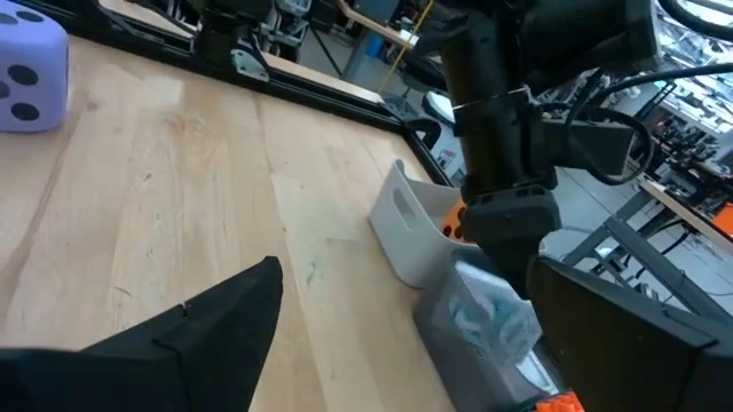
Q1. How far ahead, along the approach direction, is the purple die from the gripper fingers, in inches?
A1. 8.6 inches.

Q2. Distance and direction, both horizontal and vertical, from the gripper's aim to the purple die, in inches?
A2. Left by 10.6 inches, up by 3.0 inches.

